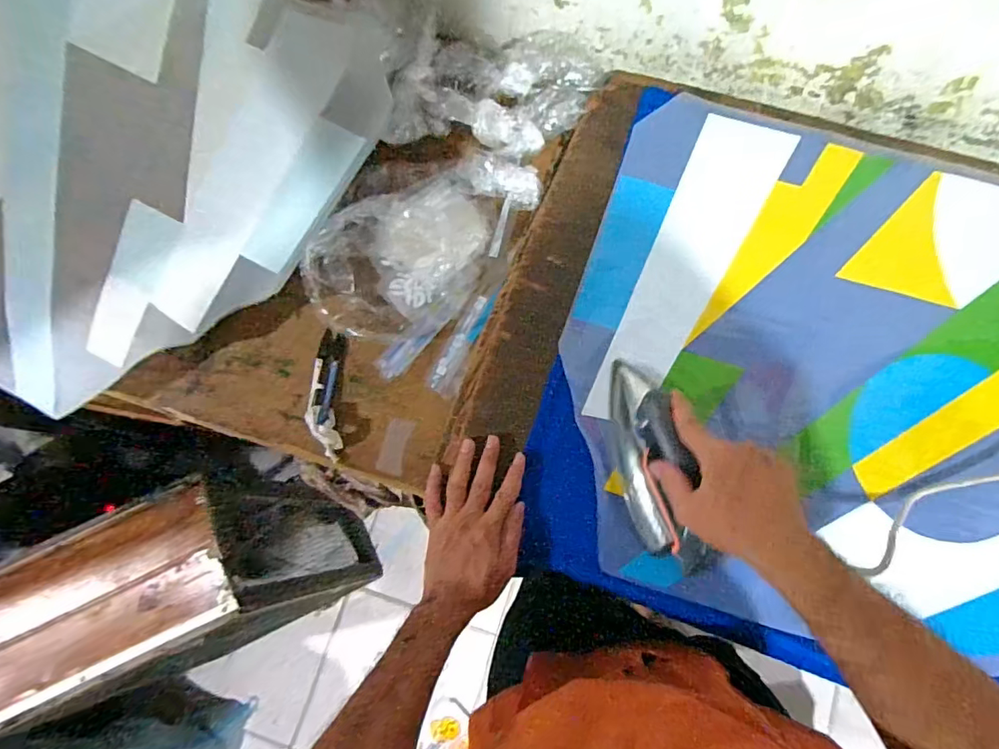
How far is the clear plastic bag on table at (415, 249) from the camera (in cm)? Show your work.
Endpoints: (301, 277), (505, 198)
Actual size ~ 26.2 cm
Apparent size = sqrt((505 - 301)**2 + (277 - 198)**2) = 219 px
Focal length ~ 520 px
Depth = focal length * actual size / apparent size = 520 * 26.2 / 219 = 62.2 cm
